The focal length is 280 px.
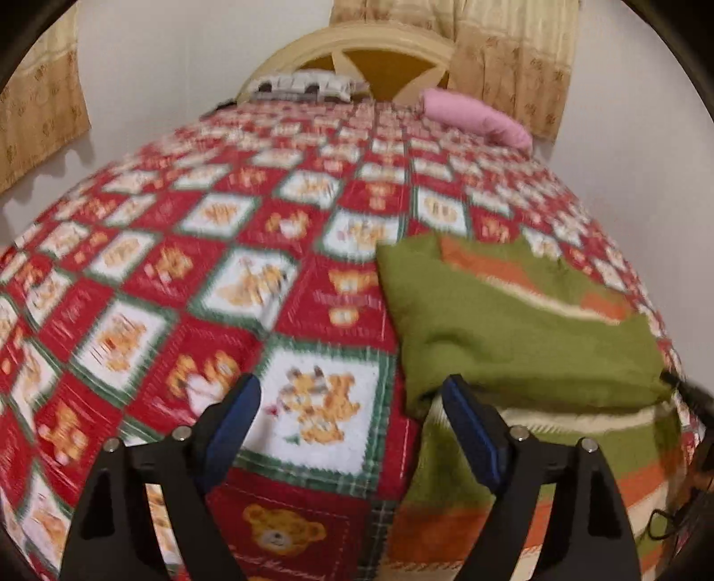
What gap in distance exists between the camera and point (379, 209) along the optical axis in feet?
1.07

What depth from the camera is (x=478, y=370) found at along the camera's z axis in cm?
14.7

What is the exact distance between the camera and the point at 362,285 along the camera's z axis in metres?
0.23

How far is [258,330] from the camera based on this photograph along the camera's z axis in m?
0.20

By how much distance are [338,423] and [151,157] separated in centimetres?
72.4

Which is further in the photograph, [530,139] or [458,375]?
[530,139]

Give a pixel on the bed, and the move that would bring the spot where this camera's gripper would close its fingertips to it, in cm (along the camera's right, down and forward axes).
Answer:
[178, 277], offset (-16.0, -6.0, 9.0)

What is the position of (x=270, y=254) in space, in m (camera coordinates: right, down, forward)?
(-0.076, -0.049, 0.255)

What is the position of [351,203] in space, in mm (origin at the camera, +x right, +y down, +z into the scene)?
(4, -129, 333)

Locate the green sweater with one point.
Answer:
(512, 330)

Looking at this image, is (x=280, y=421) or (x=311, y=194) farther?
(x=311, y=194)

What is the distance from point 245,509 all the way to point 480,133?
1.33 metres

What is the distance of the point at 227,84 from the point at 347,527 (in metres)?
2.15

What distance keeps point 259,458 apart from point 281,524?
4.0 cm

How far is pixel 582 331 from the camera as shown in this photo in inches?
8.46

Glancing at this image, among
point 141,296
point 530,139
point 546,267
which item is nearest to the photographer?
point 141,296

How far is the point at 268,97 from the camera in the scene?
1.07 metres

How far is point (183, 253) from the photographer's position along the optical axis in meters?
0.24

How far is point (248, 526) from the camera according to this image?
0.332 ft
